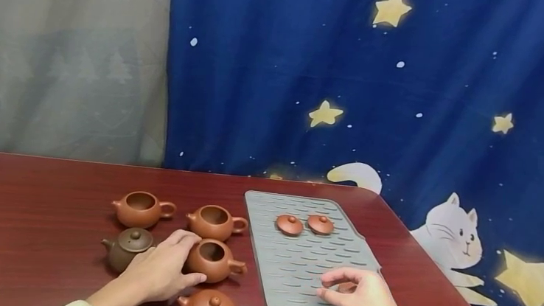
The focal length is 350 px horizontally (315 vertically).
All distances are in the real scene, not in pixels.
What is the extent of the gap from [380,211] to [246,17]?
0.572m

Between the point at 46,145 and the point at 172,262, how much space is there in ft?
1.497

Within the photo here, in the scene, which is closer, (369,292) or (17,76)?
(369,292)

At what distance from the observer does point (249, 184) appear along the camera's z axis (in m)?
0.806

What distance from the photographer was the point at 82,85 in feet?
2.012

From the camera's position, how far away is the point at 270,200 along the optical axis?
76.7 cm

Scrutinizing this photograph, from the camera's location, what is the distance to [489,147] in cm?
71.3

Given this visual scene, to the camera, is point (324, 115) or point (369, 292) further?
point (324, 115)

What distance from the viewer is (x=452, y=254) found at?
740mm

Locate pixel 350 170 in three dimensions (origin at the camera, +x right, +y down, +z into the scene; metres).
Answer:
(0.189, 0.048, 0.901)

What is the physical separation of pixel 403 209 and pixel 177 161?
1.768 feet

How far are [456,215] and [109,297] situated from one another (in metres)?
0.660

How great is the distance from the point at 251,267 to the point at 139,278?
0.235m

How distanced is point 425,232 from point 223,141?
1.596ft

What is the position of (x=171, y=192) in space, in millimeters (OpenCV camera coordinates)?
(-208, 90, 696)

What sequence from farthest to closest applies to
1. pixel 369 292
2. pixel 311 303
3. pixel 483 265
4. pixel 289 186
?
pixel 289 186
pixel 483 265
pixel 311 303
pixel 369 292

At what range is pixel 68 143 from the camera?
2.225ft

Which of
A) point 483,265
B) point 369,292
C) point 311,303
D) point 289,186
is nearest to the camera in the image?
point 369,292

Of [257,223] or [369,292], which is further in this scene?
[257,223]

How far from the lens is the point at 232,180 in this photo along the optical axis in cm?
80.1

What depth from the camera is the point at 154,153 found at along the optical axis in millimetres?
753

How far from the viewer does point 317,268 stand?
643mm

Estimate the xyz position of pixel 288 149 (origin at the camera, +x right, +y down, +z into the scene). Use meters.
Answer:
(0.036, -0.009, 0.815)
